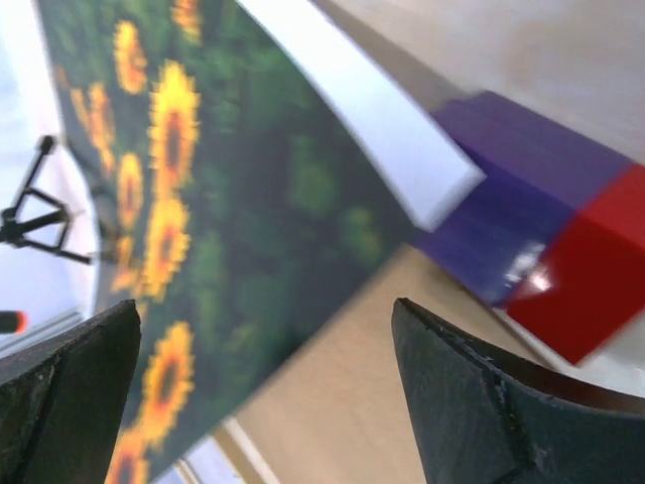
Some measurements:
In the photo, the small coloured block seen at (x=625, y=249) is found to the right of the gripper.
